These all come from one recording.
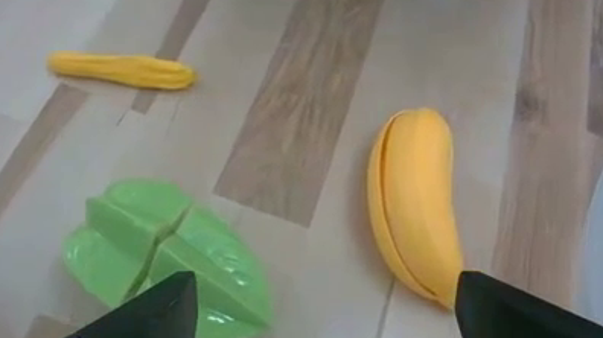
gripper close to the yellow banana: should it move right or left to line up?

Right.

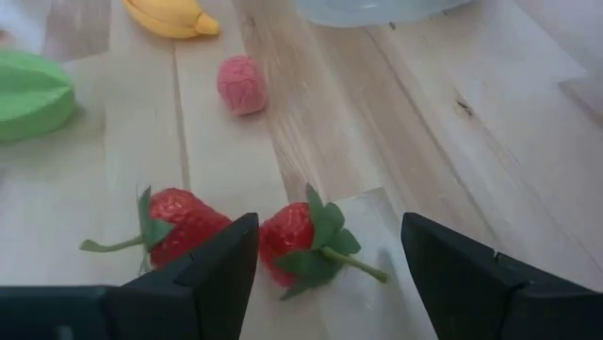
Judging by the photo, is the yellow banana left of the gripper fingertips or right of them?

Left.

